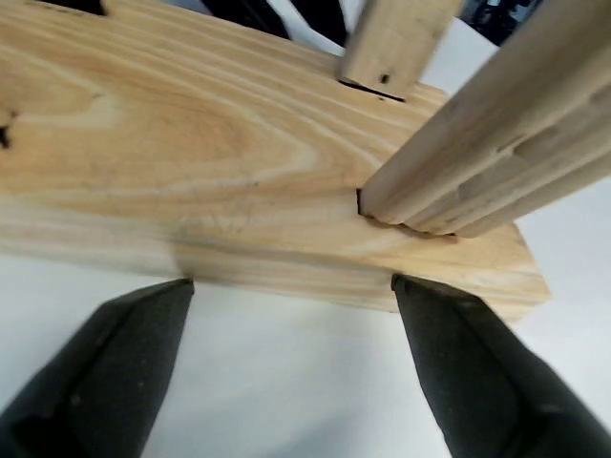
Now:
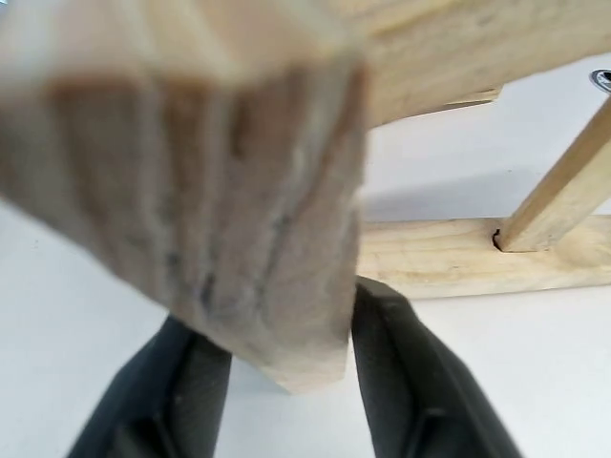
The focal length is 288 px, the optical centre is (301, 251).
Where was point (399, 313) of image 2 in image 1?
on the gripper
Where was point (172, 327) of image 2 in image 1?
on the gripper
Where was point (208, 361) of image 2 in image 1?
on the gripper
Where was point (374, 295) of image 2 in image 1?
on the gripper
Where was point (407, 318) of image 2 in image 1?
on the gripper
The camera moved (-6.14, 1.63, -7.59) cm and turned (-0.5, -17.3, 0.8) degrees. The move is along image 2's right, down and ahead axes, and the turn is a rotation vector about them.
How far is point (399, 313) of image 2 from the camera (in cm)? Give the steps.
Match in image 1: it moves with the camera, so can't triangulate
Depth by eye ≈ 6.8 cm
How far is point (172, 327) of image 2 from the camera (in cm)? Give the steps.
Match in image 1: it moves with the camera, so can't triangulate
Depth by eye ≈ 6.7 cm
